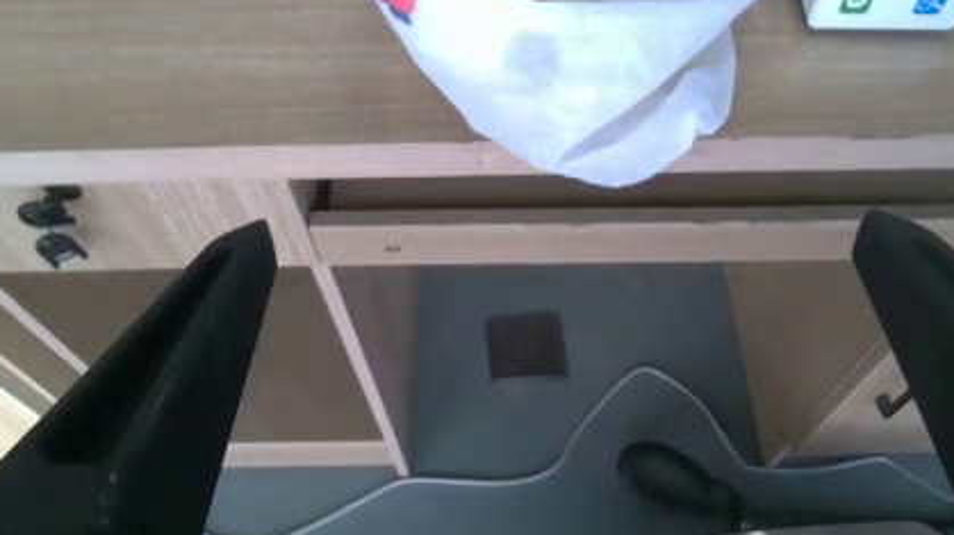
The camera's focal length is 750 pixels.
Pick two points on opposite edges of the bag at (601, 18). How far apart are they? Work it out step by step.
Physical size ≈ 19.6 cm
Opposite edges: (388, 18), (734, 18)
Apparent size = 734 - 388 = 346 px
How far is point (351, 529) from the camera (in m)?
0.998
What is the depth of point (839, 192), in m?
0.535
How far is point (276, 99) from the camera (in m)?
0.445
